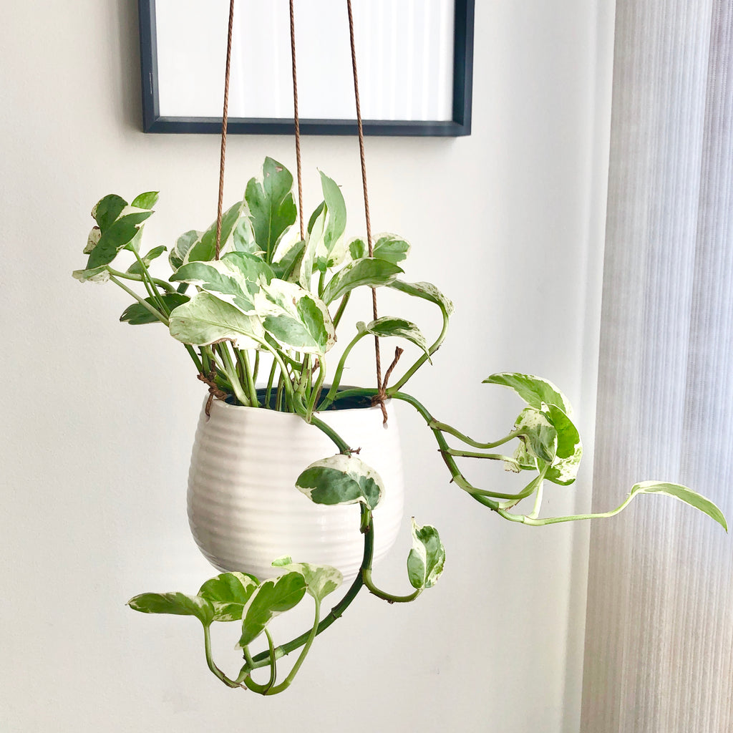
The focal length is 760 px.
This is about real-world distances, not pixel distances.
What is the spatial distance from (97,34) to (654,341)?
2.55ft

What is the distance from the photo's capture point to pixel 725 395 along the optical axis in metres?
0.91

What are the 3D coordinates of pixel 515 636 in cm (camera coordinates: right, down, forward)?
(23, 42, 118)

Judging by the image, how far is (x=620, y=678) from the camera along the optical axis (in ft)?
3.61

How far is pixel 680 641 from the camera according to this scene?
3.23ft

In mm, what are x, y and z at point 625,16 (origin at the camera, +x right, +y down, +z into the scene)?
(353, -476, 1039)

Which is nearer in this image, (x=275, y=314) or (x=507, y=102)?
(x=275, y=314)

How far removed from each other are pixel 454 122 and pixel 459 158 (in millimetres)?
52

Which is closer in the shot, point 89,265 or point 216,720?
point 89,265

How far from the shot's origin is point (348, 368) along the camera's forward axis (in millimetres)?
1002

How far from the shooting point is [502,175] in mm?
1058

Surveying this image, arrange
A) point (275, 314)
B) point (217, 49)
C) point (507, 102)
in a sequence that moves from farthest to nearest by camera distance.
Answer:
1. point (507, 102)
2. point (217, 49)
3. point (275, 314)

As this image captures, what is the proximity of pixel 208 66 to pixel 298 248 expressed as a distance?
362 mm

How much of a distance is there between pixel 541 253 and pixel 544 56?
269mm

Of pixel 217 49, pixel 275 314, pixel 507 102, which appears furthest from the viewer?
pixel 507 102

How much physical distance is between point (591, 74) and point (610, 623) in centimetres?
79

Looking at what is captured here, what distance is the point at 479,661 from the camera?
1.16m

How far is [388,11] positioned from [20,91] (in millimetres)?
445

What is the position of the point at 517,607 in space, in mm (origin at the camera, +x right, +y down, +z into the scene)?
(232, 370, 1171)

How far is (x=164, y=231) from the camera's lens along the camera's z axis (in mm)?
911

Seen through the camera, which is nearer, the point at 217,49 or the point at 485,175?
the point at 217,49

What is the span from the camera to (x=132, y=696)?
0.97 metres

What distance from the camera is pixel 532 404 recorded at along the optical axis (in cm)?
60
